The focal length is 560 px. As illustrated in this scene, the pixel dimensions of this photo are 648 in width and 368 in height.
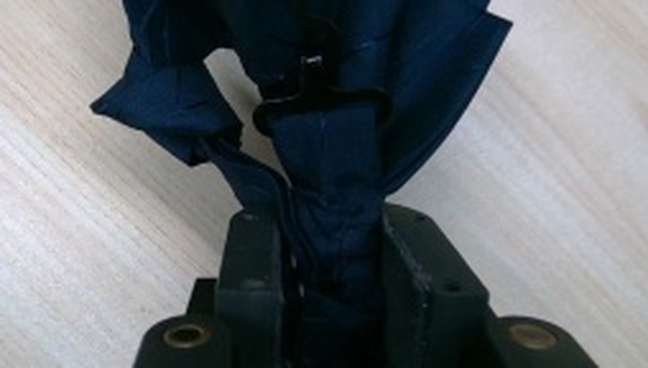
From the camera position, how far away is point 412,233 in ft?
0.289

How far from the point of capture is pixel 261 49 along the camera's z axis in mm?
89

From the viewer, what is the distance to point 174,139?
0.098 meters

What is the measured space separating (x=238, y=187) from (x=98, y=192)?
2.15 inches

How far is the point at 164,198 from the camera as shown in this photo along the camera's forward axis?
0.449ft

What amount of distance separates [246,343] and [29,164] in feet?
0.301

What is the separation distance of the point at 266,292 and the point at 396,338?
2.3 cm

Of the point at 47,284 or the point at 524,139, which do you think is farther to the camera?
the point at 524,139

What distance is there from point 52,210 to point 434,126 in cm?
9.5

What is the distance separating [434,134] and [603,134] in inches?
3.22

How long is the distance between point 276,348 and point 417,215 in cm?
3.6

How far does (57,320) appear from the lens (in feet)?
0.431

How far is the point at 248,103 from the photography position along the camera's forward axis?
0.136 metres

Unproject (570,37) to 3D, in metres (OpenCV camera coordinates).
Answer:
(0.065, -0.039, 0.155)

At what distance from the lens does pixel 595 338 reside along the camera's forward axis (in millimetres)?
152

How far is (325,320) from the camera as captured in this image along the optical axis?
0.287 ft

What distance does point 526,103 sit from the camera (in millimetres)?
152

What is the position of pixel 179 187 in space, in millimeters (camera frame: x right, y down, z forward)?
(-36, 1, 138)

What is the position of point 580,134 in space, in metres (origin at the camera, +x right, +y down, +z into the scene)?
(0.068, -0.013, 0.154)

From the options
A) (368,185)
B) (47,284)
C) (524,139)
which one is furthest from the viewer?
(524,139)

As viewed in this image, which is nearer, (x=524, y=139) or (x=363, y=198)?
(x=363, y=198)

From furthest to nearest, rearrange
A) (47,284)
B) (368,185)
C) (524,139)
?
(524,139) > (47,284) > (368,185)

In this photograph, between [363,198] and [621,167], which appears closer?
[363,198]
